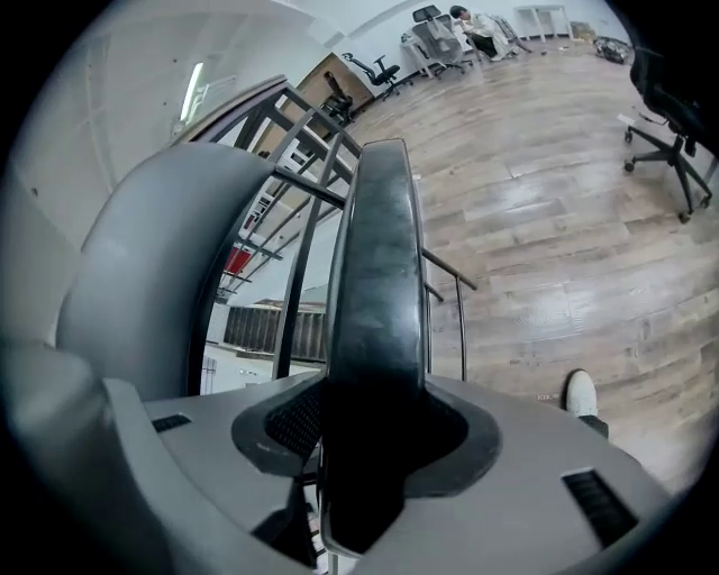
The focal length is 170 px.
Query: Estimate how far from the lens the point at <443, 352> is.
Result: About 0.661 m from the camera.
Query: Say which is nearer to the lens: the point at <458, 164> or the point at <508, 264>.
Result: The point at <508, 264> sits closer.
Query: In this image, is the point at <373, 131> over 1 m away from the camera? Answer yes or no.
Result: yes
Query: What's the camera's distance to the point at <290, 330>?
Result: The depth is 0.370 m.
Query: If I'm looking through this camera, how far away is the point at <515, 340>?
Result: Estimated at 0.497 m.
Query: Camera distance of the point at <426, 179>?
Result: About 1.027 m.
Query: Estimate the real-world distance between the point at <443, 352> and the point at <458, 164>.
Result: I get 1.139 m.
